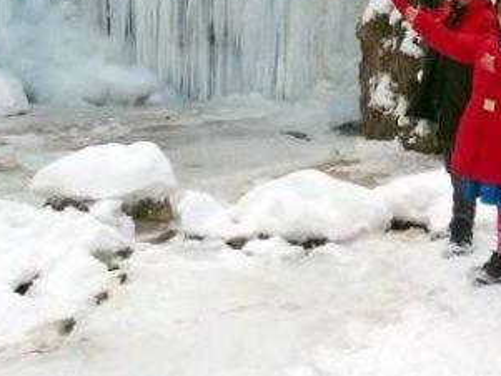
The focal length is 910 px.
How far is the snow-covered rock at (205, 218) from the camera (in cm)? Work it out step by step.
Edges: (177, 216), (231, 216)
True size: about 31.7 cm
Size in the image = 231 - 177 = 54 px
Depth = focal length * true size / size in the image = 910 * 31.7 / 54 = 534.2 cm
